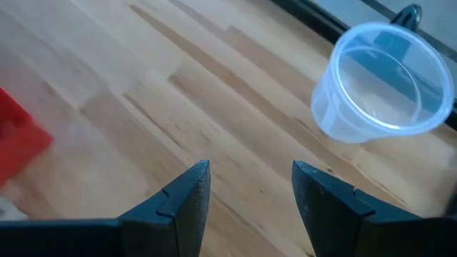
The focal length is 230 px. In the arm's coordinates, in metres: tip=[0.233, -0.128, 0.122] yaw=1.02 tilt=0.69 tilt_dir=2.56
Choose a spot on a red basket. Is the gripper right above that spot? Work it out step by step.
Red basket: at (24, 139)
Spot straight below the gripper: (238, 190)
Error right in the picture ≈ -0.187 m
Error up in the picture ≈ 0.037 m
Picture right, in the arm's axes = (cos(yaw), sin(yaw)) = (cos(1.02), sin(1.02)) = (0.523, 0.852)
Picture up, in the arm's axes = (-sin(yaw), cos(yaw)) = (-0.852, 0.523)
Move = error right · picture right + error up · picture up = -0.187 · (0.523, 0.852) + 0.037 · (-0.852, 0.523) = (-0.129, -0.140) m
Target = tip + move = (0.233, -0.128) + (-0.129, -0.140) = (0.104, -0.268) m
Distance to move = √((-0.129)² + (-0.140)²) = 0.190 m
Lined up (within 0.02 m)? 0.190 ≥ 0.02, so no
